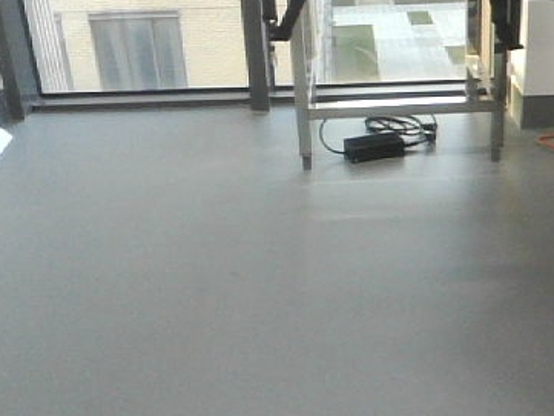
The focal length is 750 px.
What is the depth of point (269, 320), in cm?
156.8
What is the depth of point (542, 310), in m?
1.562
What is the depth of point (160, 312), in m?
1.602
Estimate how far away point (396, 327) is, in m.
1.530
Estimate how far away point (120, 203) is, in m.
2.079
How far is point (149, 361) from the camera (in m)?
1.449
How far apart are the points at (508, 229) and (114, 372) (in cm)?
97.6
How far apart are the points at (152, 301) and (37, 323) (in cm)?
24.0
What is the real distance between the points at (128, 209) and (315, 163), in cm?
54.7
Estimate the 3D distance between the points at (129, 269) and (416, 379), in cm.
78.0
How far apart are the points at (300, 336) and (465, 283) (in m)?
0.399
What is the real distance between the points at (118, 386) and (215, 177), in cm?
88.0
